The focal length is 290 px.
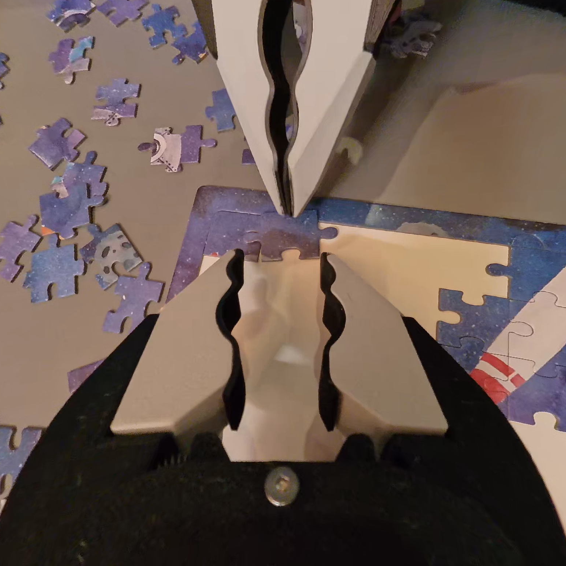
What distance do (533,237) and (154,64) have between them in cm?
25.9

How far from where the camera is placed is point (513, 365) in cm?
13.3

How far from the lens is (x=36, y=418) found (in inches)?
6.09

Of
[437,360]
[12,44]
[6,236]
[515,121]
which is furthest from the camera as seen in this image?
[12,44]

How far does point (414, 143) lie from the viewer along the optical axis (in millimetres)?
168

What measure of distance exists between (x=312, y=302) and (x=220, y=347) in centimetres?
7.7

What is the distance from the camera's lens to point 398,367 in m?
0.076

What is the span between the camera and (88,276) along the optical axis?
0.567 feet

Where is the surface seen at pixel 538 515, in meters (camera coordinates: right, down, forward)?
(0.044, 0.040, 0.049)

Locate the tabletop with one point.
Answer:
(99, 351)

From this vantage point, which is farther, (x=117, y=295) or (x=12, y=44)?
(x=12, y=44)

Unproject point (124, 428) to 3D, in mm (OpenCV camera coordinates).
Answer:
(-34, 31, 63)

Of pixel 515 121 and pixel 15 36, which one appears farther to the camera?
pixel 15 36

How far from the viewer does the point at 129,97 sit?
0.203 m

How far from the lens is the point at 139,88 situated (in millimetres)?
205

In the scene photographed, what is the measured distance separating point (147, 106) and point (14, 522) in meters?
0.224

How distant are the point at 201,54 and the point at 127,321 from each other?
185 millimetres

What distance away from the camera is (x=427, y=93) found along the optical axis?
0.575 ft
